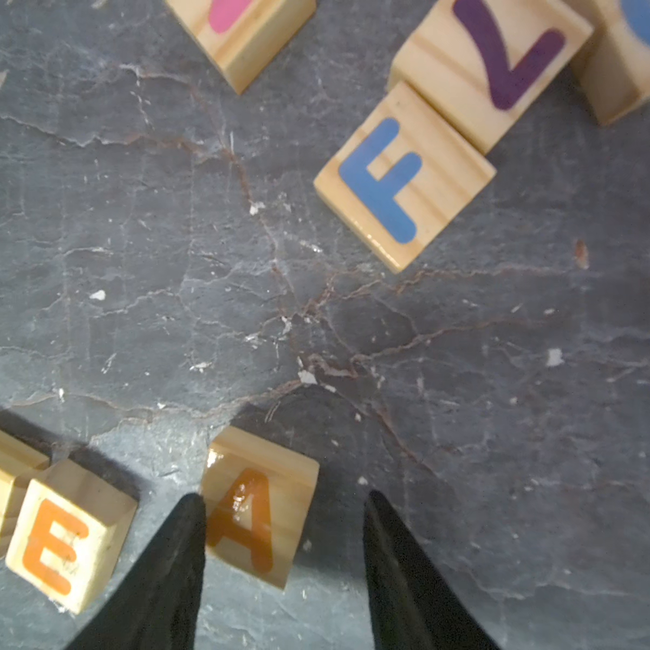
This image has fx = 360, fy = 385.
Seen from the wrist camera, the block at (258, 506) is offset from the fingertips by 0.008 m to the left.
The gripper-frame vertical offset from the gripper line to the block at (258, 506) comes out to 0.003 m up.
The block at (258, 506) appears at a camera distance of 0.096 m.
